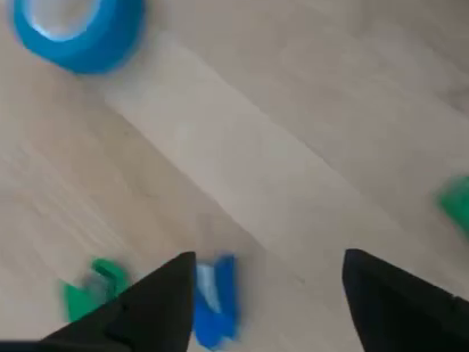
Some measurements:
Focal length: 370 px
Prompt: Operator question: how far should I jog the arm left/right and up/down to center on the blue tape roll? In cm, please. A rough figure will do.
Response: Left by 8 cm; up by 6 cm

